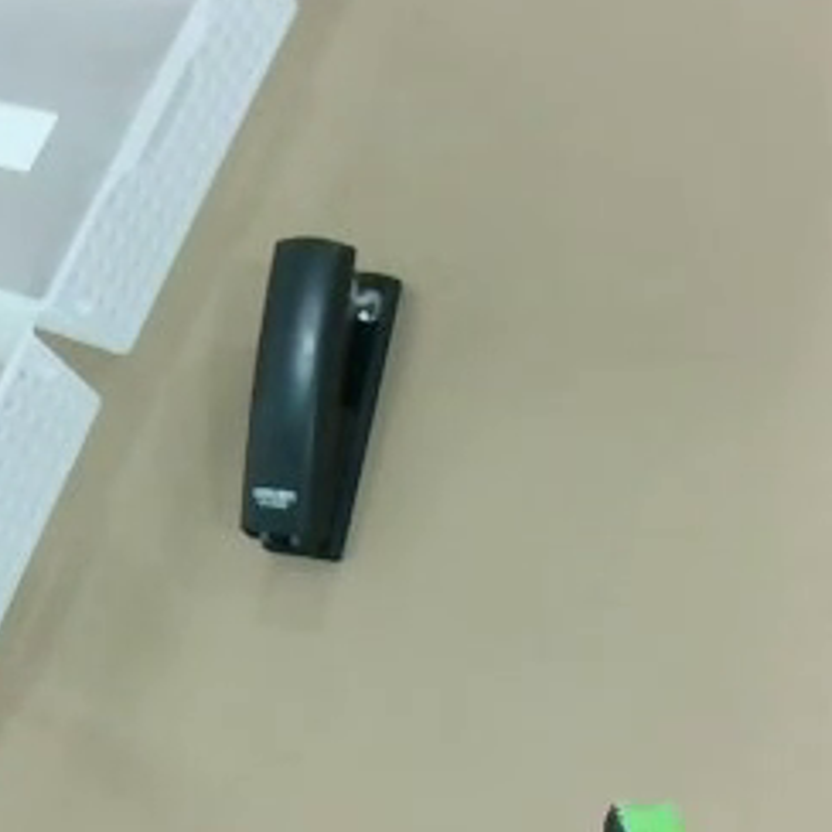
The actual length of the stapler is close to 11.7 cm.
Along the camera's viewing axis, the stapler is 44.8 cm out.
